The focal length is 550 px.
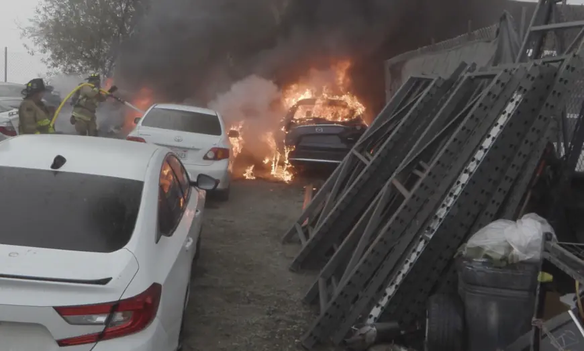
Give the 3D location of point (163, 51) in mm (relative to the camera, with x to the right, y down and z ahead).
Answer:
(-4054, -3917, 17391)

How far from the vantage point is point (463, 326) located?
358 centimetres

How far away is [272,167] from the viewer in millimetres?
12414

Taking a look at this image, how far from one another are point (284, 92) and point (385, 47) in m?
4.33

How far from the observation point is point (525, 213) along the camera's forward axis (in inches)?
174

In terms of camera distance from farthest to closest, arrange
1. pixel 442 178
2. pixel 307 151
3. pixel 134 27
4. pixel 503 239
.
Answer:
pixel 134 27, pixel 307 151, pixel 442 178, pixel 503 239

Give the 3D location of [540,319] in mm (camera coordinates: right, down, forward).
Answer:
(1180, 683, 2623)

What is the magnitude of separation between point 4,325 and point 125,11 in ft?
50.8

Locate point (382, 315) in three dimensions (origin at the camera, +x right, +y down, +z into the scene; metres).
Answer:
(0.67, 1.04, 4.08)

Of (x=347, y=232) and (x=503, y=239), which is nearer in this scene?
(x=503, y=239)

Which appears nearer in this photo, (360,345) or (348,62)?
(360,345)

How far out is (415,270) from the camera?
4.03m

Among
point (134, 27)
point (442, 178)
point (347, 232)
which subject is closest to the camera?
point (442, 178)

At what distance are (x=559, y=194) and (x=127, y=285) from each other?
3394 mm

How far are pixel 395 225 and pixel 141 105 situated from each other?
44.5 ft

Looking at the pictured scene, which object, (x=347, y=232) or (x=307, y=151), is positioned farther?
(x=307, y=151)

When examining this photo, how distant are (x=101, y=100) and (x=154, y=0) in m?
7.60

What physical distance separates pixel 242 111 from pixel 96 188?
11640 millimetres

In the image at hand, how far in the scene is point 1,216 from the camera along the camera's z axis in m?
3.08

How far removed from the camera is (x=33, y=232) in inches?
118

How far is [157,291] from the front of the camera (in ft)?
9.62

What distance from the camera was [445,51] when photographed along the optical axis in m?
9.60

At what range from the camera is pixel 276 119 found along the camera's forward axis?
14195 millimetres
